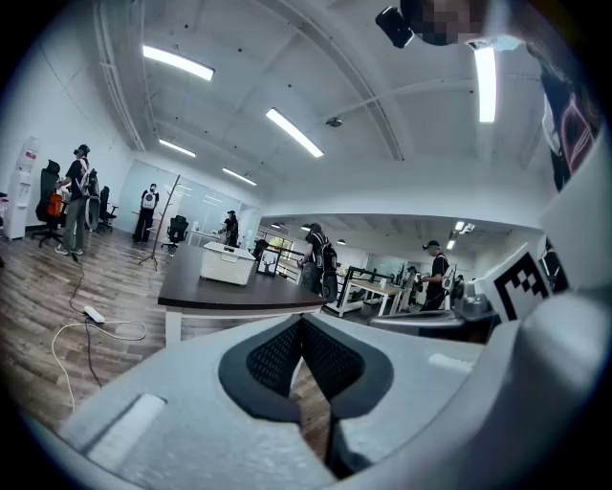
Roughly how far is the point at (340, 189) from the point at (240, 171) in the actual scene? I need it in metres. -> 4.03m
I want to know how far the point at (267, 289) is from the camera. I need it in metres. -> 0.75m
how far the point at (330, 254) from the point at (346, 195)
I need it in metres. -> 1.96m
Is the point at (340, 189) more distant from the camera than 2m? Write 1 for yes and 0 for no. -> 1
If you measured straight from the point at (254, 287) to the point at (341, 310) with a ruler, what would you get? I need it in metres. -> 2.48m
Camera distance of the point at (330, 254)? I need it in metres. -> 2.02m
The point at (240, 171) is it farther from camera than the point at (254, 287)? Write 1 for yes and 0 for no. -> 1
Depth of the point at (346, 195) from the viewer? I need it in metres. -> 3.33m
